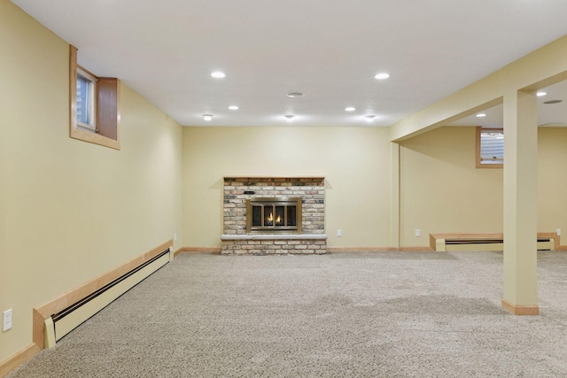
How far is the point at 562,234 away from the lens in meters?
7.43

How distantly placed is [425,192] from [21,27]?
6.63m

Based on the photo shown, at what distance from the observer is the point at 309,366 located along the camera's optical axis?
2475 millimetres

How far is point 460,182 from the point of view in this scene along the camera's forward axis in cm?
727

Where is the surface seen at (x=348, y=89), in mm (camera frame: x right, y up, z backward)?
(773, 1178, -4414)

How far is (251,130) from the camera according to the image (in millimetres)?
7098

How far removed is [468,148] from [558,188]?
6.75 feet

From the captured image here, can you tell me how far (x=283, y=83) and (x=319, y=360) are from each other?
9.39 feet

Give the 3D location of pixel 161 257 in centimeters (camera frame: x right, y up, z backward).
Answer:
(-183, -103, -559)

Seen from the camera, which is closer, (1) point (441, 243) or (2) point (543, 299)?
(2) point (543, 299)

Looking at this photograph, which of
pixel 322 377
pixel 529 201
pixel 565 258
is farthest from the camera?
pixel 565 258

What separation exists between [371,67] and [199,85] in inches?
75.3

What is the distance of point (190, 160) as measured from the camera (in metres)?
7.03

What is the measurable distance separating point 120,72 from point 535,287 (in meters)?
4.58

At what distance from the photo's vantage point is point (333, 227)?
23.3ft

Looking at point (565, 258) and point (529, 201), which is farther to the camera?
point (565, 258)

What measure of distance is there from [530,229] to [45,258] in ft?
13.5

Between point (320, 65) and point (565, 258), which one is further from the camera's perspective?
point (565, 258)

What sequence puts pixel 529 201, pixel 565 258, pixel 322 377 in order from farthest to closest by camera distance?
pixel 565 258 → pixel 529 201 → pixel 322 377

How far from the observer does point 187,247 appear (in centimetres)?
703

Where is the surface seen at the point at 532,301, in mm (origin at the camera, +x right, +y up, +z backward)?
(2341, -1060, -3502)

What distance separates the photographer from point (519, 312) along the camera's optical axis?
3.48 metres

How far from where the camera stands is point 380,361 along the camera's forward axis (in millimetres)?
2543
